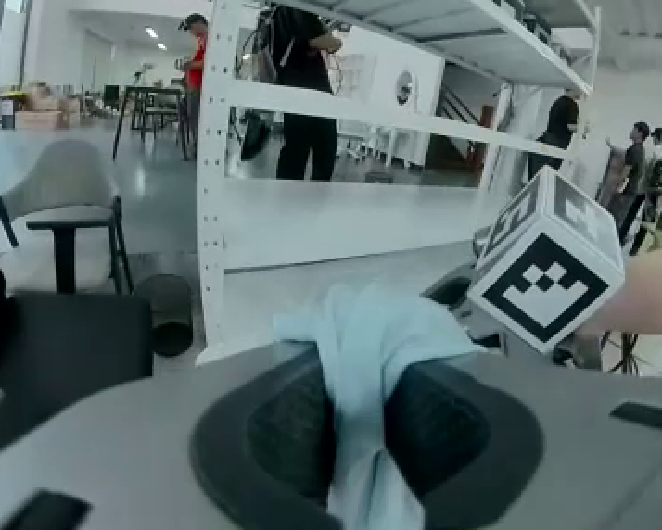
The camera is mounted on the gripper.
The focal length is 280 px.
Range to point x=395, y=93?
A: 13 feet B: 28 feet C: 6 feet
A: 13 feet
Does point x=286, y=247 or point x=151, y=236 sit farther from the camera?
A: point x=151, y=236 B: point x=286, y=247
A: point x=151, y=236
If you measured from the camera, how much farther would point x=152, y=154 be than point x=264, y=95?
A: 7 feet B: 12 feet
A: 7 feet
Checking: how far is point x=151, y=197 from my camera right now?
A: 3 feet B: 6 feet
B: 6 feet
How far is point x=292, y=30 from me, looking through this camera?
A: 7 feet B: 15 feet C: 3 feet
C: 3 feet
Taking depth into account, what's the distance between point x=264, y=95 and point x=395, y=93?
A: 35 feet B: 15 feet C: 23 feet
B: 15 feet
